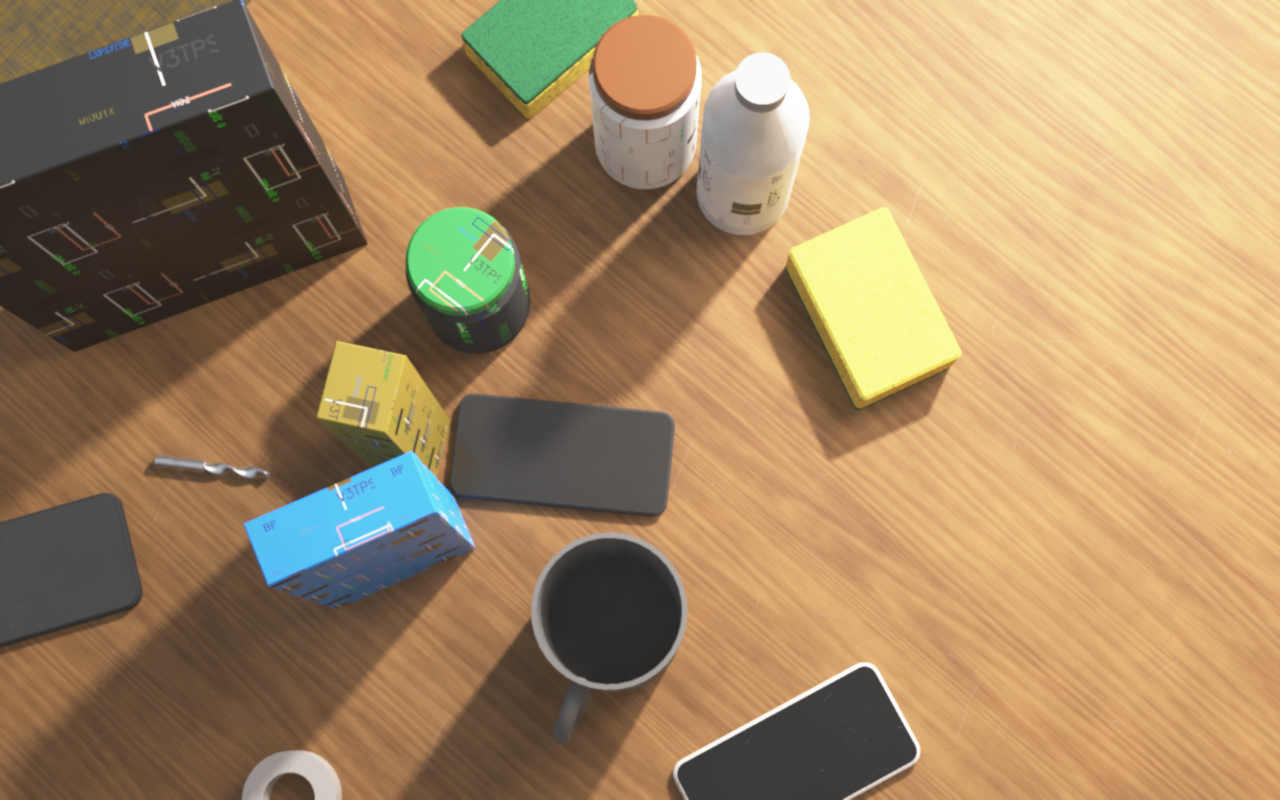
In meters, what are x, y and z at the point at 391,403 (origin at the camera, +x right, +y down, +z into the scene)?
(-0.132, 0.002, 0.857)

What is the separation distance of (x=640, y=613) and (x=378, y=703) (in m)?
0.175

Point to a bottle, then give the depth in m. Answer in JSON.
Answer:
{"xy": [751, 146], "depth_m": 0.930}

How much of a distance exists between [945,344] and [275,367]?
1.425 ft

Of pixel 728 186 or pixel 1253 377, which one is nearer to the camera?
pixel 728 186

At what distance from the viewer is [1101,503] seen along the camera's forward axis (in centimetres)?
104.1

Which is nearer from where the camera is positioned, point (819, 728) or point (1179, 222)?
point (819, 728)

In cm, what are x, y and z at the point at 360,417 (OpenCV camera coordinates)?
(-14.8, 0.9, 85.5)

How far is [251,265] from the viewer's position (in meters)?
1.033

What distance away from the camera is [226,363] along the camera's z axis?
3.485ft

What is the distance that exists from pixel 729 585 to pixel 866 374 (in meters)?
0.160

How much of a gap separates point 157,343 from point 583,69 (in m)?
0.337

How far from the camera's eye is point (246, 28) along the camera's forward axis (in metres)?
0.814

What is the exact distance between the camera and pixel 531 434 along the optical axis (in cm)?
104.3

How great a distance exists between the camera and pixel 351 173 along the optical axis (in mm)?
1087

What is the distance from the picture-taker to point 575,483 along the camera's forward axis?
40.83 inches

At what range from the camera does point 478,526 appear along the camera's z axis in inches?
40.97

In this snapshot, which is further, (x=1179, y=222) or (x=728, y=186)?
(x=1179, y=222)

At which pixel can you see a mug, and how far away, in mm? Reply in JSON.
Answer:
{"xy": [607, 618], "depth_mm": 1025}
